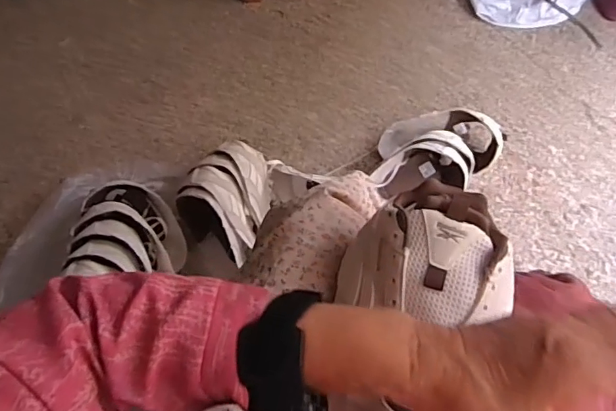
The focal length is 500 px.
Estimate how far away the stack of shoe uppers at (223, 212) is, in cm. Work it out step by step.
Edges: (255, 149), (196, 243)
Real span ~ 21.0 cm
Span in the image = sqrt((255 - 196)**2 + (243 - 149)**2) = 111 px
Depth = focal length * real span / span in the image = 500 * 21.0 / 111 = 94.6 cm
